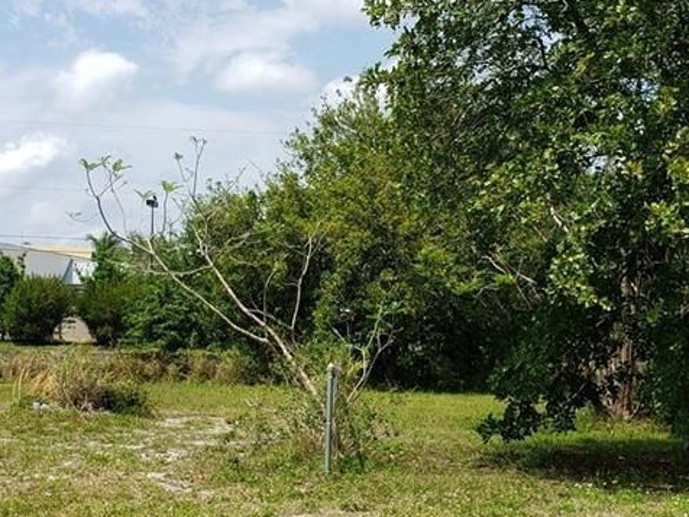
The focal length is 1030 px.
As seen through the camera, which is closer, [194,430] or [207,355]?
[194,430]

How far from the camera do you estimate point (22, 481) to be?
1015cm

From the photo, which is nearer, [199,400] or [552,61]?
[552,61]

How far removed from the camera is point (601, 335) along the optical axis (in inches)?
453

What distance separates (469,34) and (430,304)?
14664 millimetres

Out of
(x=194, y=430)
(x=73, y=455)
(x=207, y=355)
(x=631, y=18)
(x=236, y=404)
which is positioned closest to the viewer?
(x=631, y=18)

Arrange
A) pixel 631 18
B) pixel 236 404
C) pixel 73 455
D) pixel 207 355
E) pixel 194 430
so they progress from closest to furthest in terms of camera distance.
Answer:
1. pixel 631 18
2. pixel 73 455
3. pixel 194 430
4. pixel 236 404
5. pixel 207 355

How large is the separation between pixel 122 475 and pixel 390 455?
9.89 ft

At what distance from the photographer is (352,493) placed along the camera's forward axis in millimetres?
9636

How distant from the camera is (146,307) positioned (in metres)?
27.7

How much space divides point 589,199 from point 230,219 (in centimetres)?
1723

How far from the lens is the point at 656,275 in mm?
10272

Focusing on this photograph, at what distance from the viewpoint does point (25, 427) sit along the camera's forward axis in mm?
14805

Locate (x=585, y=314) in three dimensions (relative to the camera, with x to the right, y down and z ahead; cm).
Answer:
(261, 61, 1105)

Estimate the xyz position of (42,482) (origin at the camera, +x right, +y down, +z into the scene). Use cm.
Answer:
(-288, 215, 1002)

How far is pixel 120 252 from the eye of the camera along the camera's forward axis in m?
32.6

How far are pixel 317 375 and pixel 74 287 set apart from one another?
3219 centimetres

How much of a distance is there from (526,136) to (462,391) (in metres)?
15.9

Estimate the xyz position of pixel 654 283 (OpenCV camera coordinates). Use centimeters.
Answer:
(313, 25, 1026)

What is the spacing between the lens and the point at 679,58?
9716 millimetres

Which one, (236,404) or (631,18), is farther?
(236,404)

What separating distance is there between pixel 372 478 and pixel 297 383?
1.87 m

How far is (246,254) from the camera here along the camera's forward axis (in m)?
25.3
